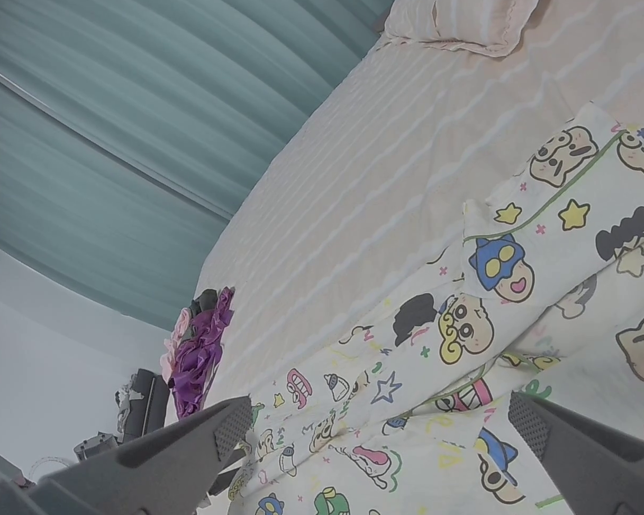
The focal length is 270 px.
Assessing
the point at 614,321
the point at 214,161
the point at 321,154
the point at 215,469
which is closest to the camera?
the point at 215,469

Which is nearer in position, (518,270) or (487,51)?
(518,270)

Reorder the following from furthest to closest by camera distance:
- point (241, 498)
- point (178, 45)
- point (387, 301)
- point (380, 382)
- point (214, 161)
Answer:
point (214, 161) > point (178, 45) > point (241, 498) > point (387, 301) > point (380, 382)

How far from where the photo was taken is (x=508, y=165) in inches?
8.28

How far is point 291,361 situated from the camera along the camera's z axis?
0.37 meters

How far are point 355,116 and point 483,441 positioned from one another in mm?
697

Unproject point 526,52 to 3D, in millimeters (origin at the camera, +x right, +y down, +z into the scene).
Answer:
(256, -280, 246)

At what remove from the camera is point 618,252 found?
9.8 cm

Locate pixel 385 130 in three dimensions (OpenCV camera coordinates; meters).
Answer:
(0.107, -0.228, 0.455)

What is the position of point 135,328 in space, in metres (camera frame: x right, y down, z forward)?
(-1.829, 0.663, 2.405)

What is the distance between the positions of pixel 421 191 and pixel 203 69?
1484mm

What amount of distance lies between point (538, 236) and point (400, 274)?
143 mm

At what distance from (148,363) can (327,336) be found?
2.75 metres

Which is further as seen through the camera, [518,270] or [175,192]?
[175,192]

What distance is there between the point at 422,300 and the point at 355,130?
0.49 metres

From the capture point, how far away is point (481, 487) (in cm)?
11.2

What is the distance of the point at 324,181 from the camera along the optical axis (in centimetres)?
58.0

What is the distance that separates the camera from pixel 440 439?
0.13 metres

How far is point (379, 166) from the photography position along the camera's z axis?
0.41 meters

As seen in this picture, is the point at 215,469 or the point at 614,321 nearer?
the point at 215,469

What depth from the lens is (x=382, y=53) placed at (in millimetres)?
744

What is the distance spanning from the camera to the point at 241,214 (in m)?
1.36

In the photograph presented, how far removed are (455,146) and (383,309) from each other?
0.678ft
